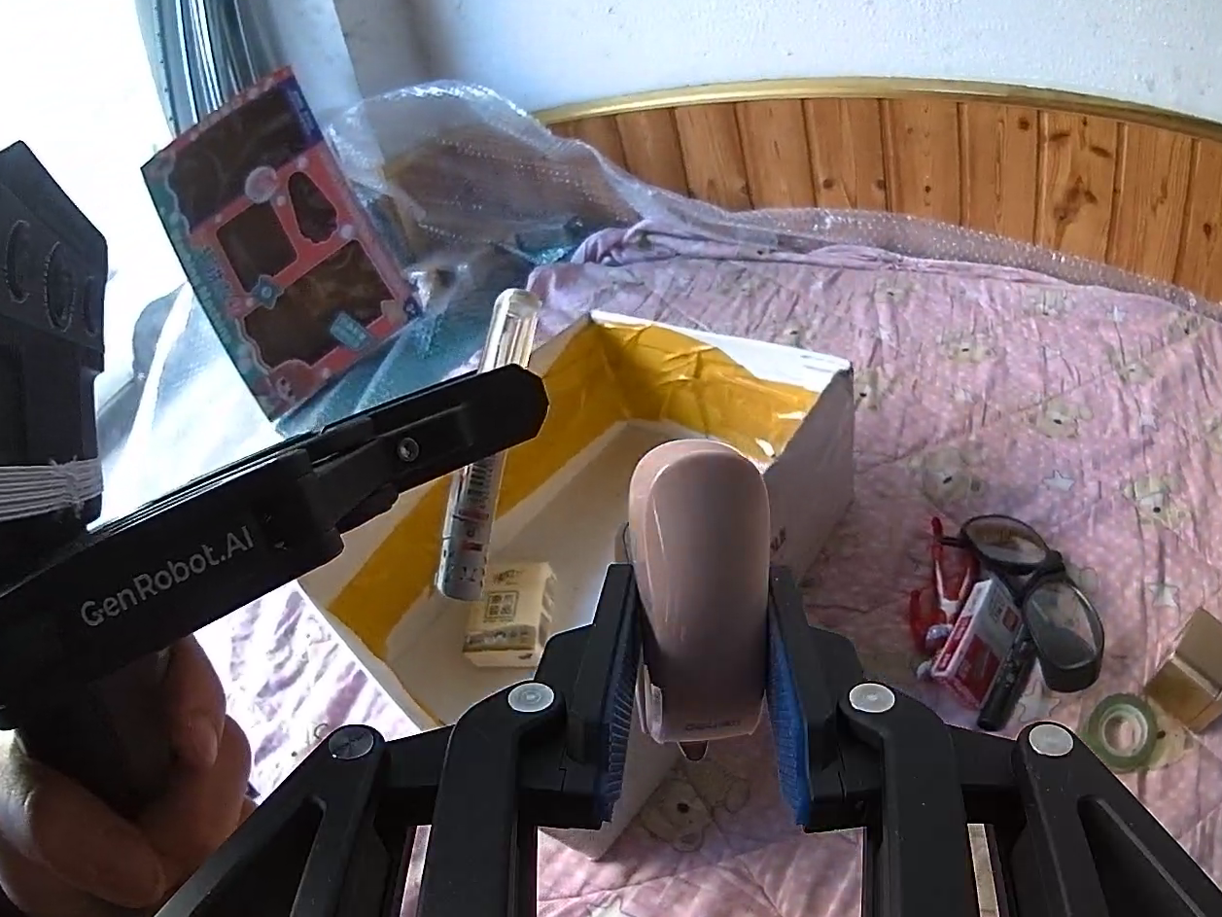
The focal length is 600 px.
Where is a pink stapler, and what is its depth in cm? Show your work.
Location: (698, 581)
Edge pixels: (638, 597), (768, 597)
Size in the image = 768 - 638 = 130 px
Real size ≈ 2.4 cm
Distance from the camera = focal length × real size / size in the image = 600 × 2.4 / 130 = 11.1 cm
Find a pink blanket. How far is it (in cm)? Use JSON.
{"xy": [1187, 465], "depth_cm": 37.3}
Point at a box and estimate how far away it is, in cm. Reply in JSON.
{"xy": [813, 421], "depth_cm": 32.7}
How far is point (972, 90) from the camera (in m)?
0.522
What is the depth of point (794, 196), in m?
0.718
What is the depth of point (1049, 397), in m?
0.471
